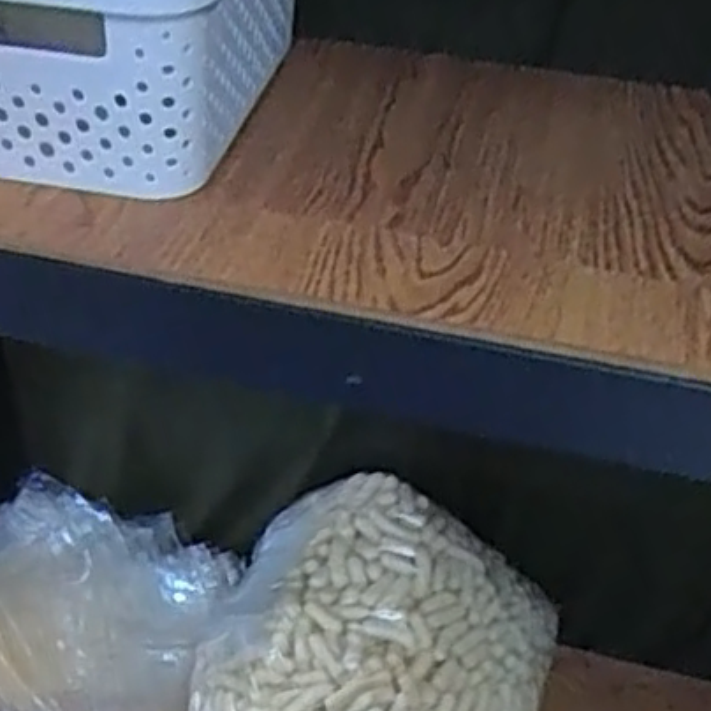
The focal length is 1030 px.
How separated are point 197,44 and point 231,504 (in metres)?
0.521

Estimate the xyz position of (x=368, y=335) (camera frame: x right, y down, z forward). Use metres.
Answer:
(0.005, -0.008, 0.453)

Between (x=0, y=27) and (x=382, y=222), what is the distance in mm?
201

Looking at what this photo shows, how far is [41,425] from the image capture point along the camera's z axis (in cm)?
92.1

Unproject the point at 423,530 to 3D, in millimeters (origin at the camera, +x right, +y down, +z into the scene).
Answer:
(51, 132, 772)

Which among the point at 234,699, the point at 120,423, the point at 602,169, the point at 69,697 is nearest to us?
the point at 602,169

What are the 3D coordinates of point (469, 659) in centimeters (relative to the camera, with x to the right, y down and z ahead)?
(8.3, 22.0, 73.4)

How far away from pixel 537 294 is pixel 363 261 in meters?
0.082

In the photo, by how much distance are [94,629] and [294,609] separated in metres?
0.219

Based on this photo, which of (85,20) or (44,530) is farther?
(44,530)

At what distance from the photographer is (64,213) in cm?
52.3

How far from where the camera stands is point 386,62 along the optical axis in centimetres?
69.9

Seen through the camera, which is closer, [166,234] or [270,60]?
[166,234]

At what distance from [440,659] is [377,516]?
0.117m

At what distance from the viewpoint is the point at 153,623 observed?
2.820ft

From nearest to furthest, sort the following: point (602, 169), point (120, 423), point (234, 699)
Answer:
point (602, 169) → point (234, 699) → point (120, 423)

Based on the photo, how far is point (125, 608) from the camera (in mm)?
857

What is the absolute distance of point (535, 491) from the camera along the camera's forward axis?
2.591ft

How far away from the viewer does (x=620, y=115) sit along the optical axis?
0.660 meters

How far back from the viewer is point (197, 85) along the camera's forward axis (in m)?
0.519

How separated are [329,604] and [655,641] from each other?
352mm

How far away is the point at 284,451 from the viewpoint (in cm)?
86.7

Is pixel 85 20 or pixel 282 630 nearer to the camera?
pixel 85 20
